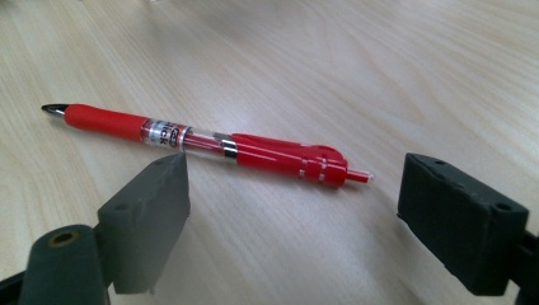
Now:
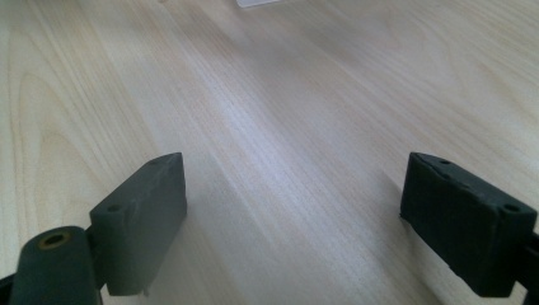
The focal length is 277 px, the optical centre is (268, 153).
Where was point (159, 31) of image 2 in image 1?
[75, 24]
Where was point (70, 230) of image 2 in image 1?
on the gripper
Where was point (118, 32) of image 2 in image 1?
[38, 27]
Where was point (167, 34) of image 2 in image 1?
[82, 27]
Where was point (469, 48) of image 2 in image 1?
[342, 23]
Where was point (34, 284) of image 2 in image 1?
on the gripper
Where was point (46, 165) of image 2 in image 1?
out of view
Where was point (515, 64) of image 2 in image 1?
[378, 33]
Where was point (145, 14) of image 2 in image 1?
[64, 11]
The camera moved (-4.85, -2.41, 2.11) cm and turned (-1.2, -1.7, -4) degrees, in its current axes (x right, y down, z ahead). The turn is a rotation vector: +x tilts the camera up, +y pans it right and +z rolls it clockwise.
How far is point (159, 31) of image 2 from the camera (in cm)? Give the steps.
In image 1: (75, 24)
Lens distortion: small
With the camera's turn undone = (75, 24) rotated by (1.2, 1.7, 4) degrees = (95, 7)
Disparity in x = 95 - 159 = -64 px
Pixels from centre = 95 - 268 = -173 px
Depth = (focal length * move right - pixels from centre * move ahead) / disparity = (277 * (-4.85) - (-173) * 2.11) / (-64) = (-1343.45 - (-365.03)) / (-64) = -978.42 / (-64) = 15.3 cm
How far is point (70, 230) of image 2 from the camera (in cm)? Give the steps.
In image 1: it moves with the camera, so can't triangulate
Depth by eye ≈ 6.0 cm
